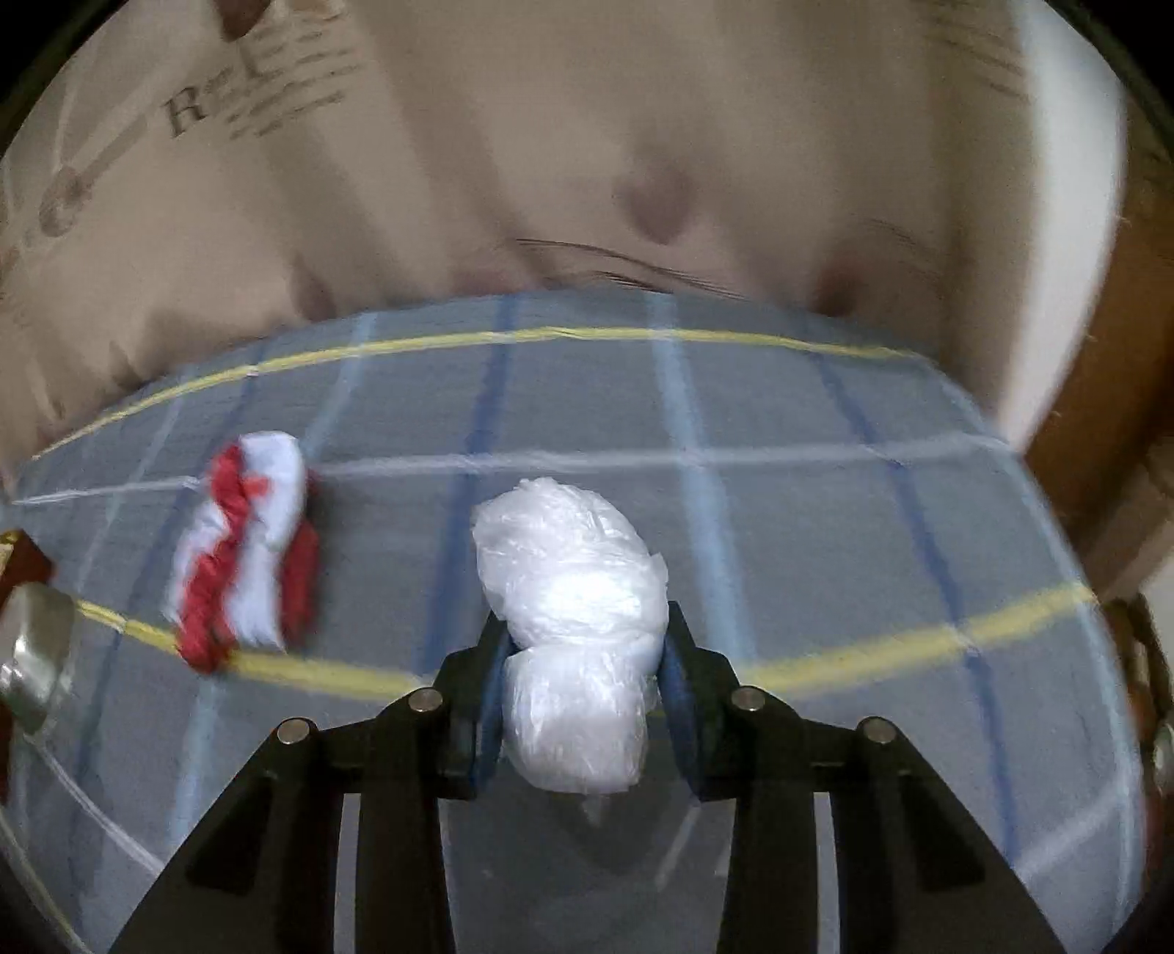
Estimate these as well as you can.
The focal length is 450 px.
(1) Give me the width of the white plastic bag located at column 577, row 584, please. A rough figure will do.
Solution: 3 cm or so.
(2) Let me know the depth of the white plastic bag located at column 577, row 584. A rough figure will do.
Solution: 10 cm, roughly.
